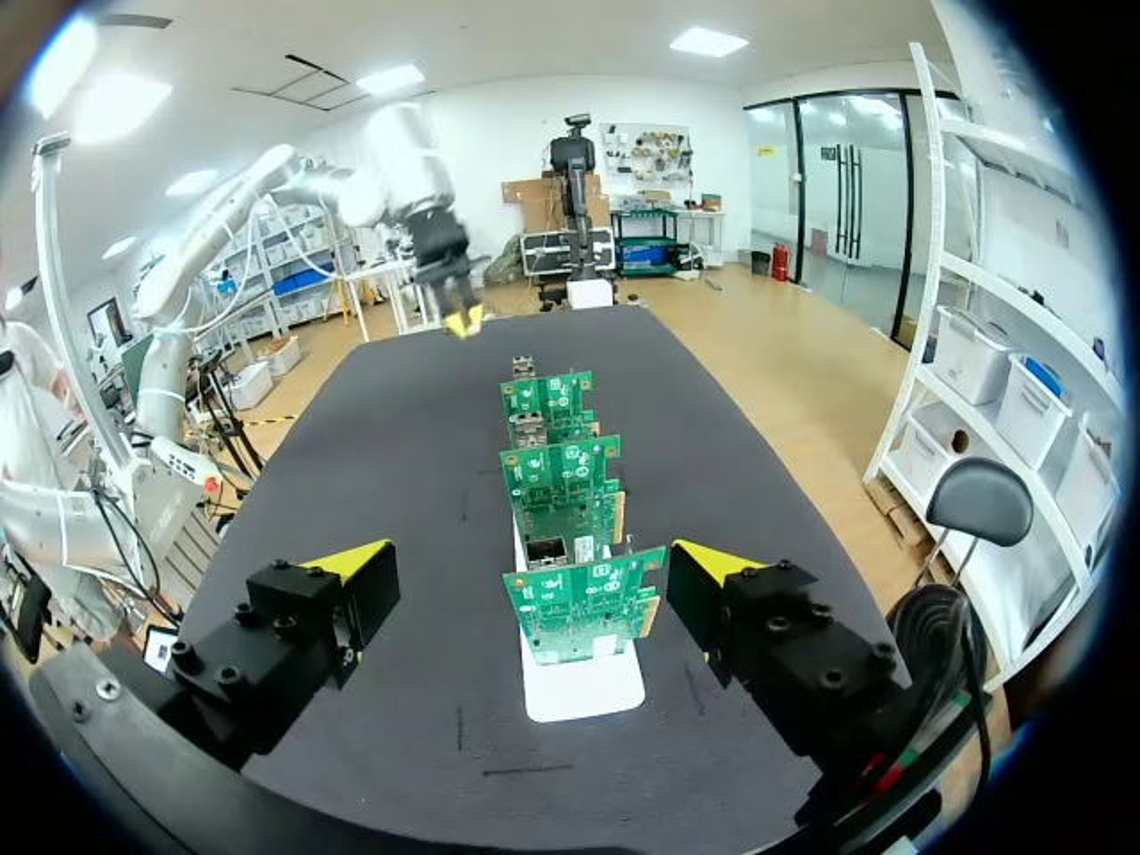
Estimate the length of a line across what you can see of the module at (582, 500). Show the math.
Physical size ≈ 6.7 cm
Opposite edges: (513, 510), (623, 495)
Size in the image = sqrt((623 - 513)^2 + (510 - 495)^2) = 111 px
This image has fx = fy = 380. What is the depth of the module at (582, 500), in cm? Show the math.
Depth = focal length * physical size / size in the image = 380 * 6.7 / 111 = 22.9 cm
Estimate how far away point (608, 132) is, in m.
3.193
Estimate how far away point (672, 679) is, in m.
0.201
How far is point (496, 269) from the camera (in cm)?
360.8
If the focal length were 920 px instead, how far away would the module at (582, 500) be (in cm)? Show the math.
Depth = focal length * physical size / size in the image = 920 * 6.7 / 111 = 55.5 cm
